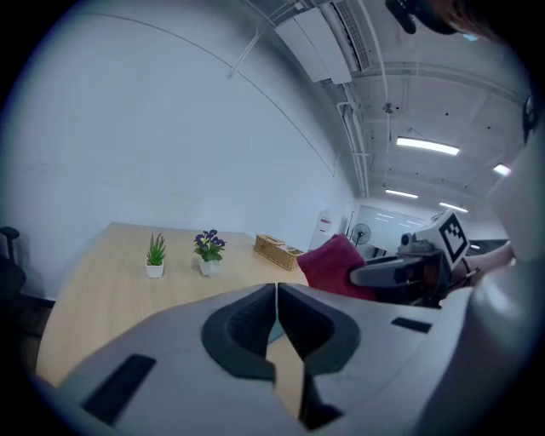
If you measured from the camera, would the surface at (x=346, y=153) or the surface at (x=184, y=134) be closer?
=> The surface at (x=184, y=134).
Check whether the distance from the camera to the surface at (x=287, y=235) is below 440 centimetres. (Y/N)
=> Y.
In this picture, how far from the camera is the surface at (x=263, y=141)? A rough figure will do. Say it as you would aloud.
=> One hundred eighteen centimetres.
